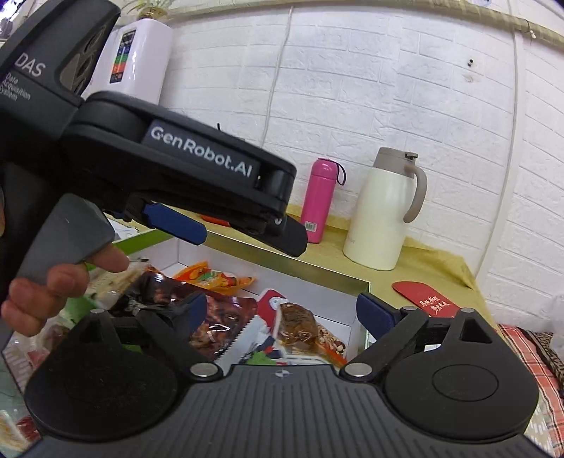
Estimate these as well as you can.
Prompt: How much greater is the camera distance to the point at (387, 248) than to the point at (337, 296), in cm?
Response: approx. 22.1 cm

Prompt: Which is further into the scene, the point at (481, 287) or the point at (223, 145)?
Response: the point at (481, 287)

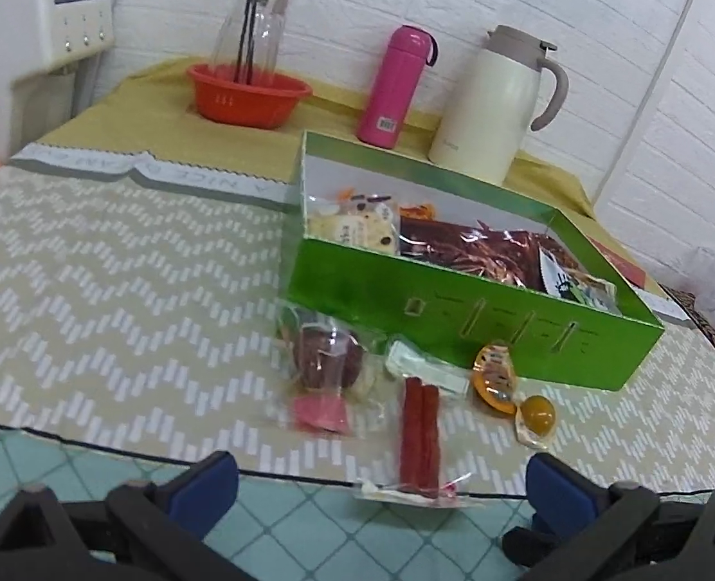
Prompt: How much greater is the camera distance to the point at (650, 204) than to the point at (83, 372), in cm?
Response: approx. 68.7 cm

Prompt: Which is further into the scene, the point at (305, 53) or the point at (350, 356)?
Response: the point at (305, 53)

